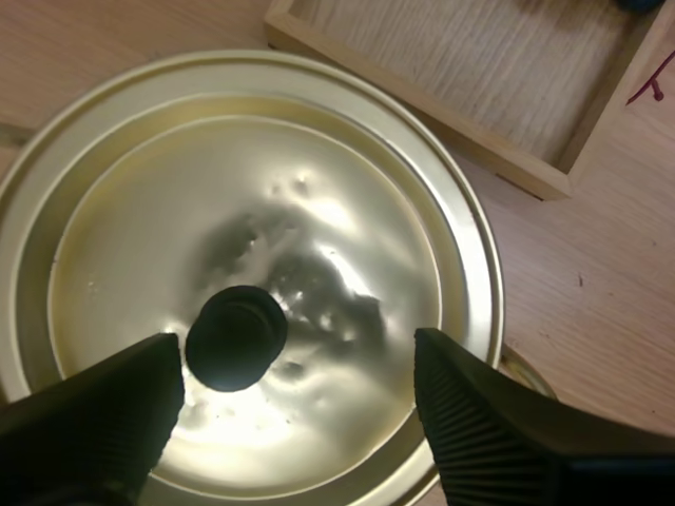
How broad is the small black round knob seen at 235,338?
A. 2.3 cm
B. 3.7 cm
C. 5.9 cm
A
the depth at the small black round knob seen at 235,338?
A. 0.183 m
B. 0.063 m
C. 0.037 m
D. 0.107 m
D
